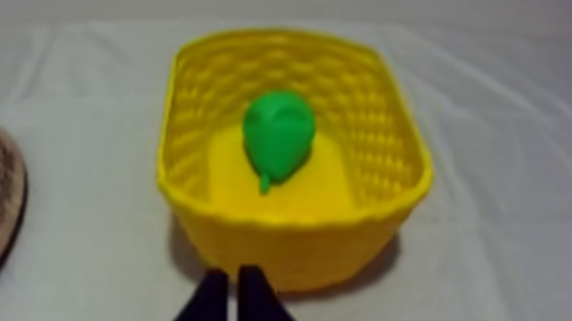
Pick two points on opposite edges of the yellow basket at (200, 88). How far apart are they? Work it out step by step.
Actual size ≈ 17.9 cm
Opposite edges: (160, 140), (431, 182)
Size in pixels = √((431 - 160)² + (182 - 140)²) = 274 px
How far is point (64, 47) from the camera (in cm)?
57.6
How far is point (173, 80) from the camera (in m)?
0.354
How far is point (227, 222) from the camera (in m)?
0.262
